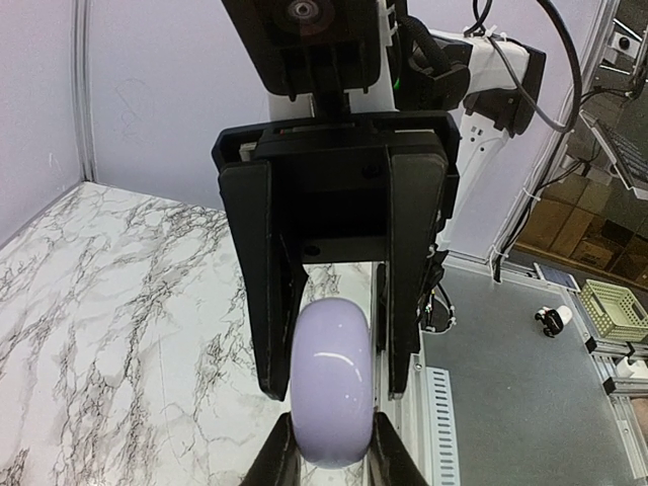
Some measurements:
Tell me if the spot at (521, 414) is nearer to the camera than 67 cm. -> Yes.
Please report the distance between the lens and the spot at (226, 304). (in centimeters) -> The depth is 49.5 cm.
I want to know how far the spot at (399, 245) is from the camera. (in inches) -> Its depth is about 4.0 in.
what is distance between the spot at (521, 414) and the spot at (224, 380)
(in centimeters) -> About 44.0 cm.
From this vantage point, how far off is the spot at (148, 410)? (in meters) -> Estimated at 0.334 m.
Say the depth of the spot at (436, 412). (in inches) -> It's about 16.4 in away.
